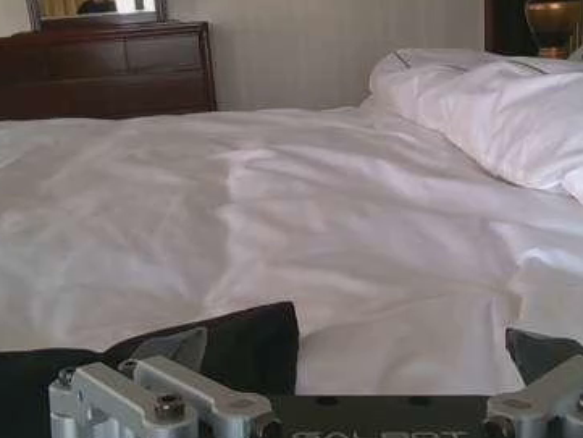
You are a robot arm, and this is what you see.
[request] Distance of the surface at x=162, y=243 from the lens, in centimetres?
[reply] Close to 66.3 cm.
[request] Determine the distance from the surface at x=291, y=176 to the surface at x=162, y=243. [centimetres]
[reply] I'd say 22.6 cm.
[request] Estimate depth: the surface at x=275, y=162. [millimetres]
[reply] It's roughly 903 mm from the lens.
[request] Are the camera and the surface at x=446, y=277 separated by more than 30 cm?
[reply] Yes
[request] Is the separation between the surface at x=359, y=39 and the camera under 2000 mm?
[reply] No
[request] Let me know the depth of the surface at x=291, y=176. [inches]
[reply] 32.6 in.
